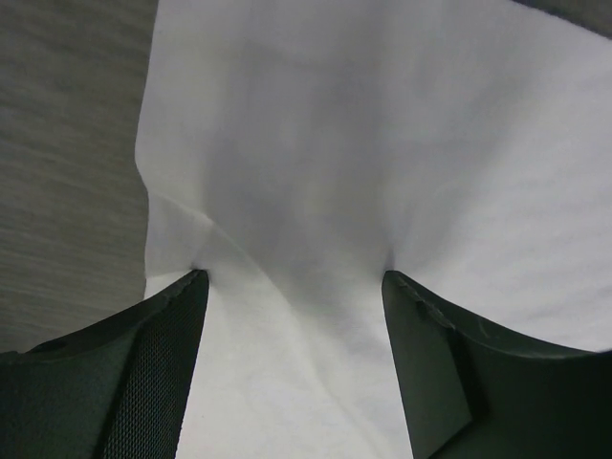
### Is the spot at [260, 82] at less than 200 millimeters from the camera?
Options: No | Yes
Yes

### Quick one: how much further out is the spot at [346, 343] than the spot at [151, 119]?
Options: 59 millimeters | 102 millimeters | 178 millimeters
59 millimeters

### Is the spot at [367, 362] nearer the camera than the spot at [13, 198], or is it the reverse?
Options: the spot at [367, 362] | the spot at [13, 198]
the spot at [13, 198]

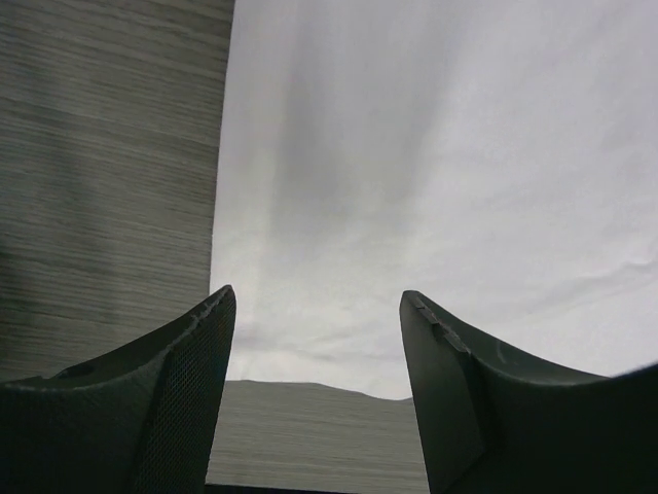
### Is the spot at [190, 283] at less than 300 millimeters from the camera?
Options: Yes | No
Yes

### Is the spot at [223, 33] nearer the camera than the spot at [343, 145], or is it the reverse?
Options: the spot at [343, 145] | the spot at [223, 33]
the spot at [223, 33]

